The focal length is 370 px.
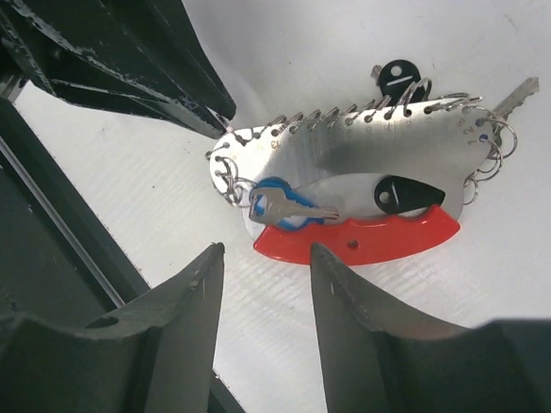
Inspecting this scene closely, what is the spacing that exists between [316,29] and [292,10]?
0.73 inches

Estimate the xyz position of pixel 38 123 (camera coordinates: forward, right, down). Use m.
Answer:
(0.257, -0.169, -0.059)

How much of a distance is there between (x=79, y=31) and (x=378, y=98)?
15.8 cm

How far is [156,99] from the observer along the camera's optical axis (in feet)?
0.53

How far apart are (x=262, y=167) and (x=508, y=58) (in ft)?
0.48

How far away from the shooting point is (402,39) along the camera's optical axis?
20.8 cm

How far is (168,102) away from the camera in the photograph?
0.17m

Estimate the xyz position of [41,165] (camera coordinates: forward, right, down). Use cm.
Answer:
(26.1, -16.9, -3.0)

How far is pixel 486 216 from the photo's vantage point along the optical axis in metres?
0.21

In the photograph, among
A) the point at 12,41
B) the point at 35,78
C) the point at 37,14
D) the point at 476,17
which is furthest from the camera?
the point at 476,17

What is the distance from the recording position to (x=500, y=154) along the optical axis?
0.652 feet

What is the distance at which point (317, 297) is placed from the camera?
12.7 centimetres

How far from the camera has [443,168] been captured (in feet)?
0.65

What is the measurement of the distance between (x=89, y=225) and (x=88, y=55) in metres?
0.17

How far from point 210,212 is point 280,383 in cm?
12.1

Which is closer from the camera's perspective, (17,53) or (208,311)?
(208,311)

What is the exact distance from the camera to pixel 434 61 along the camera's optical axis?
20.6cm

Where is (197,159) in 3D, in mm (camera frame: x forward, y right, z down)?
(237, -51, -30)

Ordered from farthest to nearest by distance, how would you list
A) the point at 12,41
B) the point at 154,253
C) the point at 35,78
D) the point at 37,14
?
the point at 154,253 → the point at 35,78 → the point at 12,41 → the point at 37,14

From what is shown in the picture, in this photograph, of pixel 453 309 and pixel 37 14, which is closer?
pixel 37 14

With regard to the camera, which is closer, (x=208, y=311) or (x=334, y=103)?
(x=208, y=311)

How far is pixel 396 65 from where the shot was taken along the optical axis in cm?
20.9

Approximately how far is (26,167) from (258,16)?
7.76 inches
